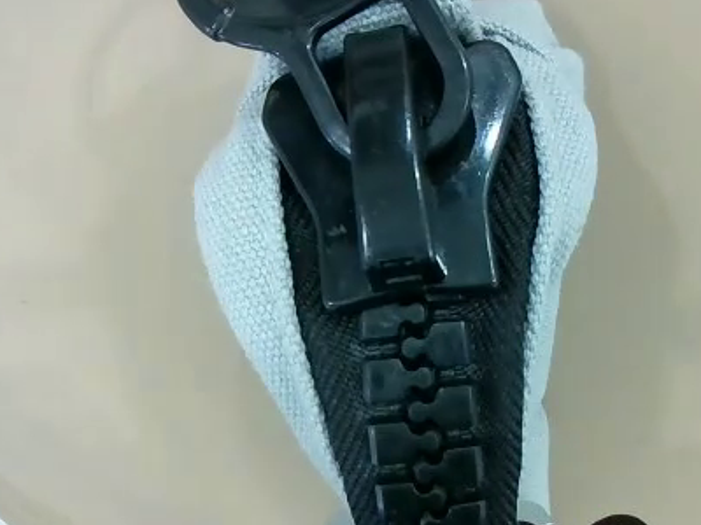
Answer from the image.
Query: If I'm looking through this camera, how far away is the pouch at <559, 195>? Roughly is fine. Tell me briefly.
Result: Close to 8 cm.
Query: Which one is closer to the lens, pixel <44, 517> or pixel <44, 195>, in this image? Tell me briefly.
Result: pixel <44, 195>
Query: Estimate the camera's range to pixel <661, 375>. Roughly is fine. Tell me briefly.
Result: 18 cm or so.
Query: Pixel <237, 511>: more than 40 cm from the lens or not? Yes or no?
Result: No.
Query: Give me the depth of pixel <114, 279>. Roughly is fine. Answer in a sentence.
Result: The depth is 17 cm.
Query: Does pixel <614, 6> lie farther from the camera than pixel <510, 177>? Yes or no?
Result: Yes.
